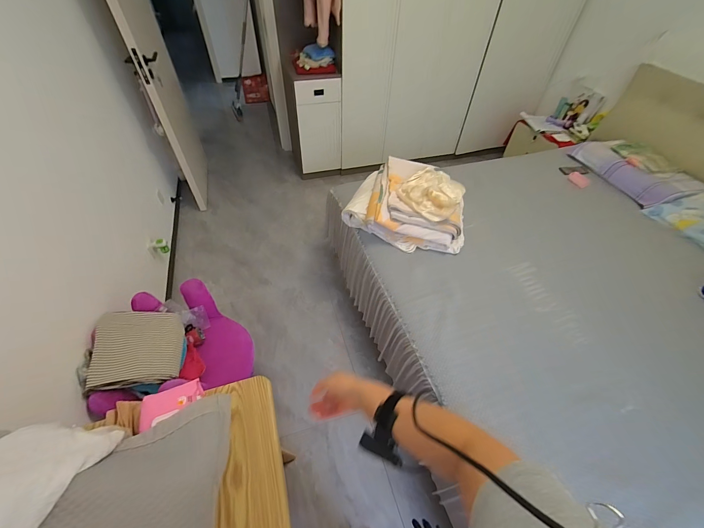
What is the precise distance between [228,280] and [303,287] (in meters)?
0.46

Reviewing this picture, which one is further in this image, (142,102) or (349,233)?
(142,102)

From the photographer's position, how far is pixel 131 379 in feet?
3.13

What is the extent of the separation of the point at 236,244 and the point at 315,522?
62.74 inches

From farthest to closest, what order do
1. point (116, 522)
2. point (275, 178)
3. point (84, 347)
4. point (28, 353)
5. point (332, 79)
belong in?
point (275, 178), point (332, 79), point (84, 347), point (28, 353), point (116, 522)

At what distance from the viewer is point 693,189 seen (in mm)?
1495

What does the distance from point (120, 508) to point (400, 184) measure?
1.35 meters

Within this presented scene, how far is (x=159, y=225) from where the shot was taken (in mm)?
1776

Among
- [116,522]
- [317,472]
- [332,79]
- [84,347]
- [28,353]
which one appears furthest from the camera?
[332,79]

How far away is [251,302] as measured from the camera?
1713mm

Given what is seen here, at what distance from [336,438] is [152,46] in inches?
86.15

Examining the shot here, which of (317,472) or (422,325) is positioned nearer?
(422,325)

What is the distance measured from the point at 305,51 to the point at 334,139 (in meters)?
0.59

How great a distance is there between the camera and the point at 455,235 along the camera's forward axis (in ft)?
4.21

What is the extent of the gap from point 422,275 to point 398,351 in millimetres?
310

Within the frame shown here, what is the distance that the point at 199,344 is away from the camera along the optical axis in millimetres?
1224

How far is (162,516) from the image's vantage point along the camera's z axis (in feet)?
1.57

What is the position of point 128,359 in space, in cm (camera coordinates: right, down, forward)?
(-73.7, 31.6, 98.4)

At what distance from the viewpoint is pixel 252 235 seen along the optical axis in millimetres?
2085

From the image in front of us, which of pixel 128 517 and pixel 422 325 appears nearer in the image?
pixel 128 517

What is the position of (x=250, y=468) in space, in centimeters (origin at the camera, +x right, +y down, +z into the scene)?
(-22.0, 44.2, 64.4)

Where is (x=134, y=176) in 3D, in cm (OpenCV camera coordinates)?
(-115.6, -46.6, 158.9)

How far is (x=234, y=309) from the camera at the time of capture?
1.67 m
